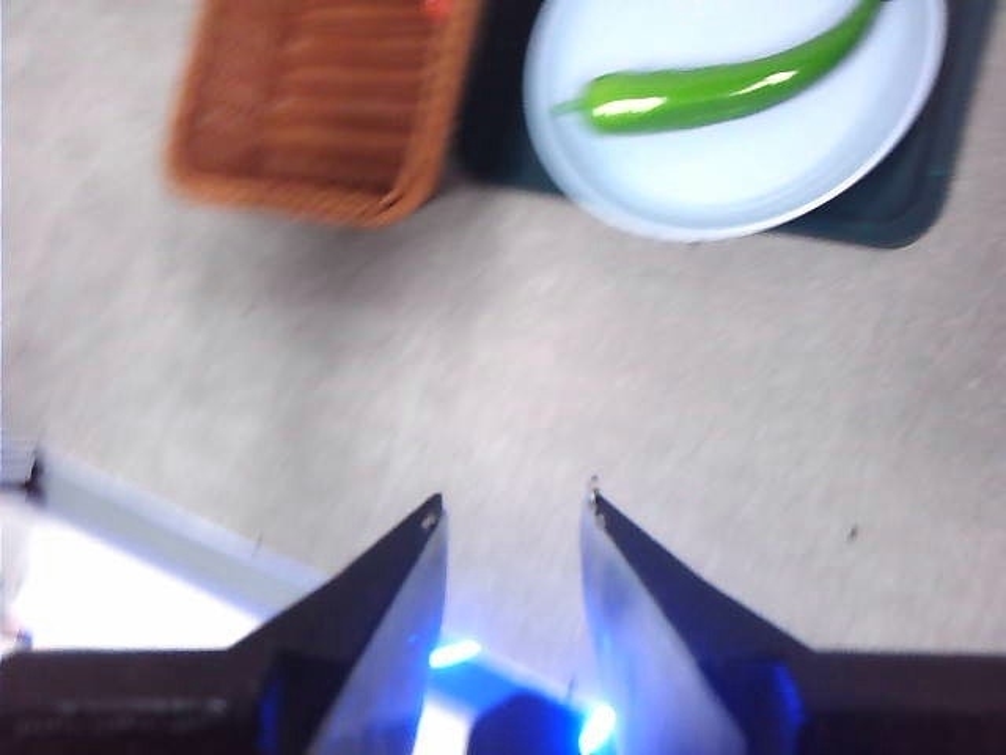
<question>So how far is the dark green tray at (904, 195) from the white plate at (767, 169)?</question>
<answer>2.6 inches.</answer>
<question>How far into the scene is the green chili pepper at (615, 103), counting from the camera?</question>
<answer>14.6 inches.</answer>
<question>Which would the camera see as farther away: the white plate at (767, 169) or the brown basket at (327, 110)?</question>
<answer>The brown basket.</answer>
